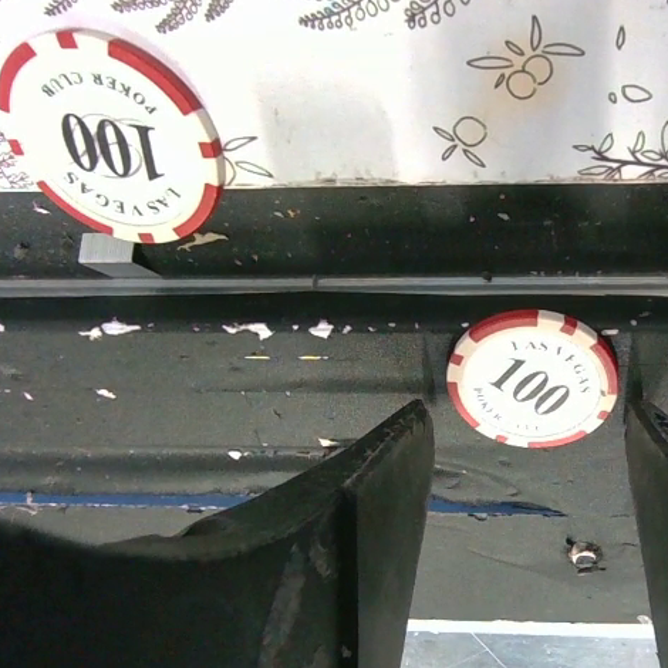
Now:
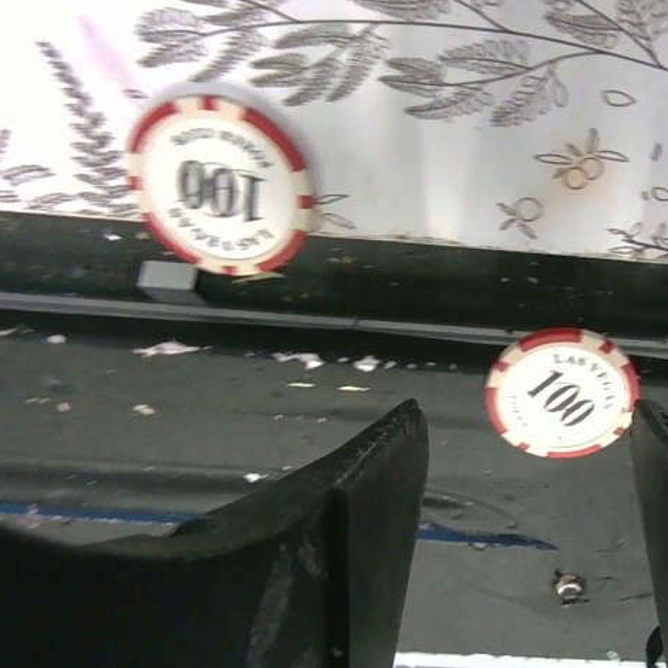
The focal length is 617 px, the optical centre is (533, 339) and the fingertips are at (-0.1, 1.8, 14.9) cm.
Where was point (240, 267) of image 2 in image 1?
[156, 234]
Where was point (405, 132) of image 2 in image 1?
[304, 50]
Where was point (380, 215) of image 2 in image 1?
[297, 157]
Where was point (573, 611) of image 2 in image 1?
[592, 578]
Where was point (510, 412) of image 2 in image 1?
[478, 406]
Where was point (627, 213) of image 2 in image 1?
[593, 123]
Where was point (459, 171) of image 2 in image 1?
[378, 91]
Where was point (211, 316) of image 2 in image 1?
[164, 288]
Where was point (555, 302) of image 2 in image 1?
[535, 240]
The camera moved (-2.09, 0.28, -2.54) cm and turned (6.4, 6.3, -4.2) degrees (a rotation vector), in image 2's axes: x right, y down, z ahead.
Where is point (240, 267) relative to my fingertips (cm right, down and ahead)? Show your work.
In image 1: (156, 234)
Lens distortion: small
Corrected for the turn = (156, 234) rotated by (-6.4, -6.3, 4.2) degrees = (70, 267)
Disparity in x = 70 - 240 = -170 px
Pixels from centre = 70 - 533 = -463 px
Depth = (focal length * move right - pixels from centre * move ahead) / disparity = (617 * (-2.09) - (-463) * (-2.54)) / (-170) = (-1289.53 - 1176.02) / (-170) = -2465.55 / (-170) = 14.5 cm
Right of the camera = (x - centre x) * depth / focal length = (240 - 533) * 14.5 / 617 = -6.9 cm
Down from the camera = (y - centre y) * depth / focal length = (267 - 339) * 14.5 / 617 = -1.7 cm
Offset = (right, down, depth) - fingertips = (-6.9, -1.7, 14.5) - (-0.1, 1.8, 14.9) = (-6.8, -3.5, -0.4) cm
Between the fingers? no
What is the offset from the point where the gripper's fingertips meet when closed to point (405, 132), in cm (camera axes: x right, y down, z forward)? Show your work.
In image 1: (304, 50)
Lens distortion: small
Corrected for the turn = (304, 50) rotated by (-6.4, -6.3, 4.2) degrees = (256, 101)
Disparity in x = 256 - 405 = -149 px
Pixels from centre = 256 - 533 = -277 px
Depth = (focal length * move right - pixels from centre * move ahead) / disparity = (617 * (-2.09) - (-277) * (-2.54)) / (-149) = (-1289.53 - 703.58) / (-149) = -1993.11 / (-149) = 13.4 cm
Right of the camera = (x - centre x) * depth / focal length = (405 - 533) * 13.4 / 617 = -2.8 cm
Down from the camera = (y - centre y) * depth / focal length = (132 - 339) * 13.4 / 617 = -4.5 cm
Offset = (right, down, depth) - fingertips = (-2.8, -4.5, 13.4) - (-0.1, 1.8, 14.9) = (-2.7, -6.3, -1.5) cm
Between the fingers? no
